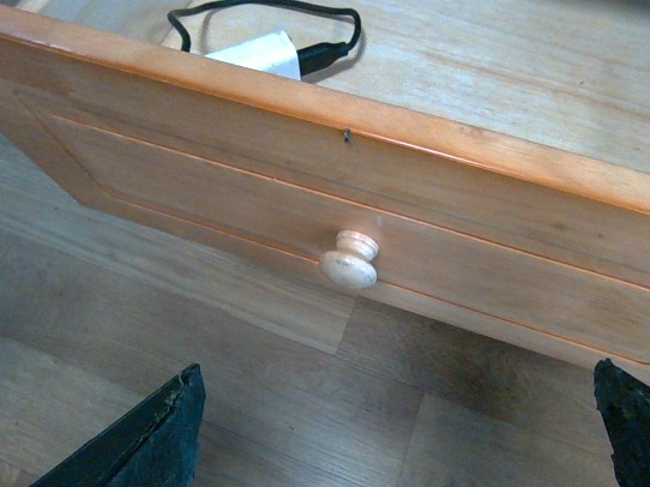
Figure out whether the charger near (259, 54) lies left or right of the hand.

left

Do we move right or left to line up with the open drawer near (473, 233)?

right

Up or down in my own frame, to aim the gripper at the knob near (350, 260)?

down

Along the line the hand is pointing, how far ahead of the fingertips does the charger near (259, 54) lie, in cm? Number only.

19.7

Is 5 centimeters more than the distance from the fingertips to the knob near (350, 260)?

No.

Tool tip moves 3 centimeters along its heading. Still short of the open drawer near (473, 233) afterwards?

Yes.

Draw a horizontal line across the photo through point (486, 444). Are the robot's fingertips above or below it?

Above.

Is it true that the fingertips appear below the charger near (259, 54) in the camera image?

Yes.

